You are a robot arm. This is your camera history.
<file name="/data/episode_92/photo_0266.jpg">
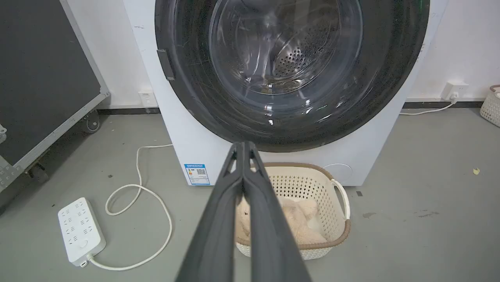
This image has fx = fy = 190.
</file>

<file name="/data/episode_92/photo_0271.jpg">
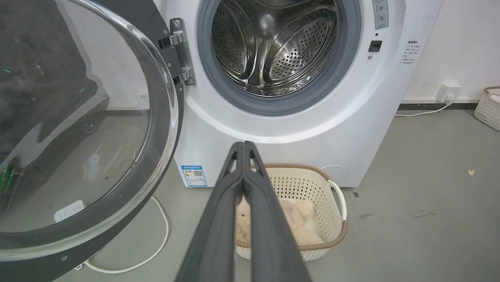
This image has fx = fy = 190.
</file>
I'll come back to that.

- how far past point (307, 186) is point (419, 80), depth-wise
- Approximately 13.9 in.
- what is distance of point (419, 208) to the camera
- Approximately 23.9 in.
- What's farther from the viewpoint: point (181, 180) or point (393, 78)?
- Point (181, 180).
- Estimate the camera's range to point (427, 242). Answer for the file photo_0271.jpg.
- Approximately 20.8 in.
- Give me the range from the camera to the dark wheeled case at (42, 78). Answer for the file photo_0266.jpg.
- Approximately 29.1 in.
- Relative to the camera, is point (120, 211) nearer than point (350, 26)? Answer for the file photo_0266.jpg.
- No.
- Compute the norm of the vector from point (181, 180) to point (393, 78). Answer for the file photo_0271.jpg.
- Approximately 29.2 in.
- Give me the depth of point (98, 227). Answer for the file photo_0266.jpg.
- Approximately 24.0 in.
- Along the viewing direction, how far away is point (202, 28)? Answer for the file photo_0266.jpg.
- Approximately 14.9 in.
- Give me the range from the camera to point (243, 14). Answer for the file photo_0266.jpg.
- Approximately 15.3 in.
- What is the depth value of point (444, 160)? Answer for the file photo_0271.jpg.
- Approximately 29.8 in.
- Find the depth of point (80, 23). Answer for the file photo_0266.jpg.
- Approximately 34.2 in.
